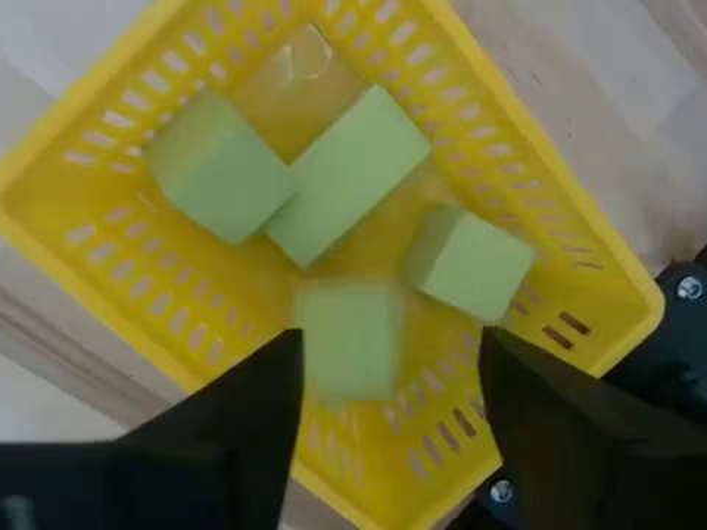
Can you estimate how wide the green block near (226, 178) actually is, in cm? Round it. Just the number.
4
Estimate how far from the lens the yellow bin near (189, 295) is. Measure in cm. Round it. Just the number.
16
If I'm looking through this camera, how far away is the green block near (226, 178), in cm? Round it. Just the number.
14
